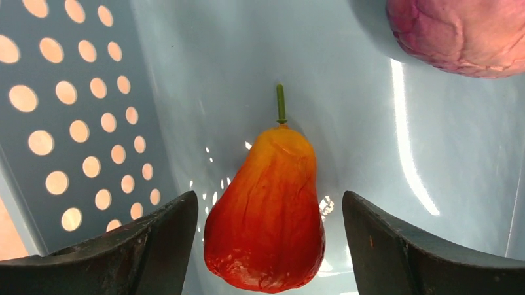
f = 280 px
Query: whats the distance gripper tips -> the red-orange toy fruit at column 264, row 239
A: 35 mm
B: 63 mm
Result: A
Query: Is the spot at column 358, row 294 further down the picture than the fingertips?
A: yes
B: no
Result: A
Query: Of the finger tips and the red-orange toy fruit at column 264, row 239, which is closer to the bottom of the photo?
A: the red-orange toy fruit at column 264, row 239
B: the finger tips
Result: A
